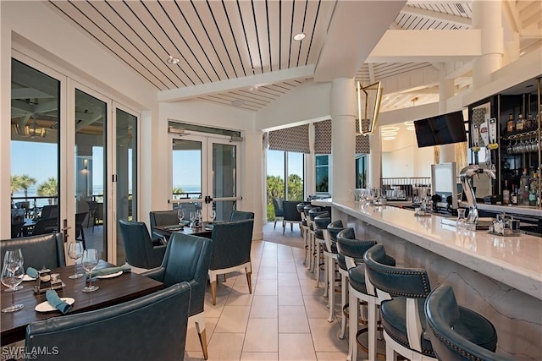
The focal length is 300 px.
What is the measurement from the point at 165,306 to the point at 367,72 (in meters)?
7.87

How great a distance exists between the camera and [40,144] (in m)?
3.01

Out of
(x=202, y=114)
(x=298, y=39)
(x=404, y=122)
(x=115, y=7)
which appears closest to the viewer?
(x=115, y=7)

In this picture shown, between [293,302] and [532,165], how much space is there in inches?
150

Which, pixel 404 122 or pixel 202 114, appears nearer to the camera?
pixel 202 114

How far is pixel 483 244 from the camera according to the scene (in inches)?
55.2

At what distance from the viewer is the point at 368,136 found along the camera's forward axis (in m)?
9.77

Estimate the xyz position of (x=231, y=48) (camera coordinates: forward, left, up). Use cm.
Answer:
(393, 52, 173)

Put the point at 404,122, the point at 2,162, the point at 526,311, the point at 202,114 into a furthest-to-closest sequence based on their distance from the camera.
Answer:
the point at 404,122 > the point at 202,114 > the point at 2,162 > the point at 526,311

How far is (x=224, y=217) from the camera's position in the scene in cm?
709

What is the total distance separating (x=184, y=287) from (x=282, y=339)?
1767 mm

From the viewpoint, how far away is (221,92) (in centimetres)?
536

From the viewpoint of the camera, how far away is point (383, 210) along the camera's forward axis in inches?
119

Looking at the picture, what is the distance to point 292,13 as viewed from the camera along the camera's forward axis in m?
3.10

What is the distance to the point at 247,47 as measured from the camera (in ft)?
12.9

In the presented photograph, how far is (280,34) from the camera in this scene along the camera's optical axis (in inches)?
141

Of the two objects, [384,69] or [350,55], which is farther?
[384,69]

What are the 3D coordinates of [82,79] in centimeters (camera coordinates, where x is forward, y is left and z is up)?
(363, 229, 122)

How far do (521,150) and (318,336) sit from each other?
3806mm

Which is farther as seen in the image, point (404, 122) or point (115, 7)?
point (404, 122)

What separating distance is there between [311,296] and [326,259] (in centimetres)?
68

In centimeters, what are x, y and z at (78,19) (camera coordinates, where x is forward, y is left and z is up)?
(312, 201, 169)

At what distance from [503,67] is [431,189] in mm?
2609
